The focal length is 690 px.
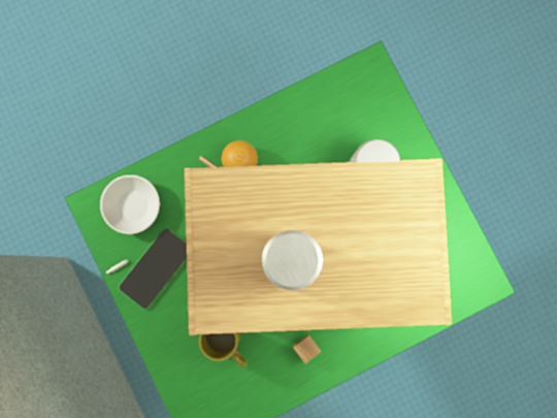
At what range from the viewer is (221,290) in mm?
871

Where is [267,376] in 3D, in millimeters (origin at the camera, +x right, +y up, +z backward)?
(-21, -329, -1357)

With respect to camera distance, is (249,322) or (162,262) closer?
(249,322)

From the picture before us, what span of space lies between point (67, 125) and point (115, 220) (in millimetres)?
999

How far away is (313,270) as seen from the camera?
75.2 cm

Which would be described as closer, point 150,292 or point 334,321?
point 334,321

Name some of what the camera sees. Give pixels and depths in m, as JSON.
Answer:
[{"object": "can", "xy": [292, 260], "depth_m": 0.753}, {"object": "block", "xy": [306, 348], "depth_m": 1.325}, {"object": "mug", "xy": [222, 347], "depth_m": 1.357}, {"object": "phone", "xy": [155, 268], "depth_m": 1.364}]

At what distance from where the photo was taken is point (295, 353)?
1.362 metres

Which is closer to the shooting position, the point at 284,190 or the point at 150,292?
the point at 284,190

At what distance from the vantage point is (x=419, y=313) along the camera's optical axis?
0.871 meters

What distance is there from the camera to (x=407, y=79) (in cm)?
226.8

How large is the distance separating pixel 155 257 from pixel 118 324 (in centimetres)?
91.1

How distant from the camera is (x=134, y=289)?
1.361 metres

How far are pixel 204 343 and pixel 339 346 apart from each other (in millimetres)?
267

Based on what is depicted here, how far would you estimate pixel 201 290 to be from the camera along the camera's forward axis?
871mm

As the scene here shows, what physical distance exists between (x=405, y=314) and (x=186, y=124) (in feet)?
4.955

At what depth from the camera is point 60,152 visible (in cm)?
223.8

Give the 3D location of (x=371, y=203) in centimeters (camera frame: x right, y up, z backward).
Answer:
(11.9, 0.7, -88.2)
